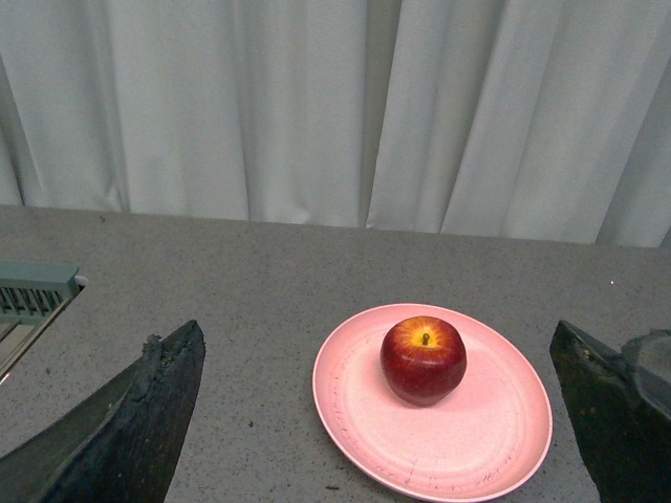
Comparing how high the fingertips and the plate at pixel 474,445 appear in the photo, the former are higher.
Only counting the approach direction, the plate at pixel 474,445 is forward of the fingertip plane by 160 millimetres.
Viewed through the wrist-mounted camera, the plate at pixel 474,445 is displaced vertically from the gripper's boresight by 266 millimetres down.
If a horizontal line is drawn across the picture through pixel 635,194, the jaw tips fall below it.
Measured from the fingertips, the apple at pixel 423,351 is 289 millimetres away.
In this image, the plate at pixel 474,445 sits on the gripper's right.
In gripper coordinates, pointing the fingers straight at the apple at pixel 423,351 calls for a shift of 69 millimetres right and 194 millimetres down.
